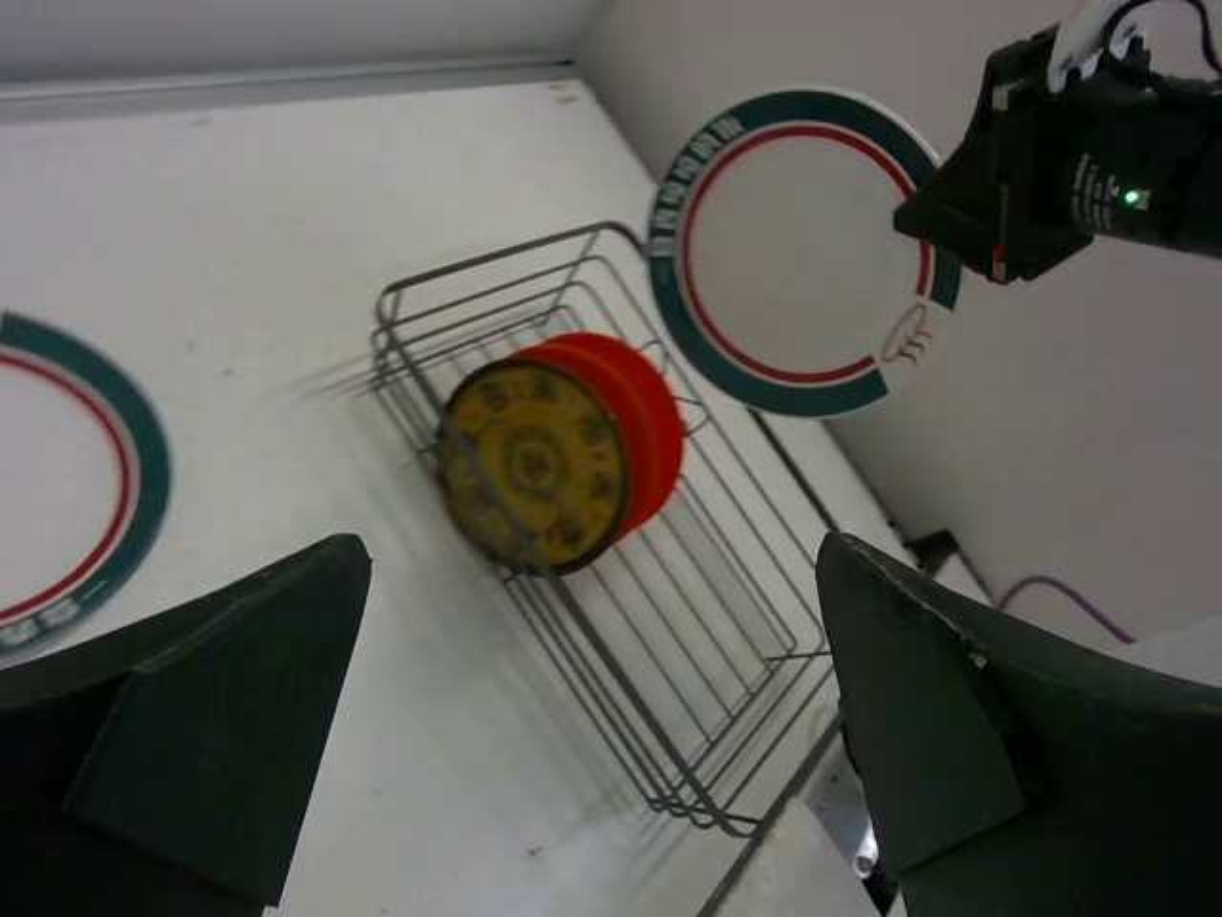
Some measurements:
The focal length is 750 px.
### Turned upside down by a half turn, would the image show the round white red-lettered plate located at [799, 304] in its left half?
yes

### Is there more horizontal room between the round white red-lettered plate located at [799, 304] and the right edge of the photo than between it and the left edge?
no

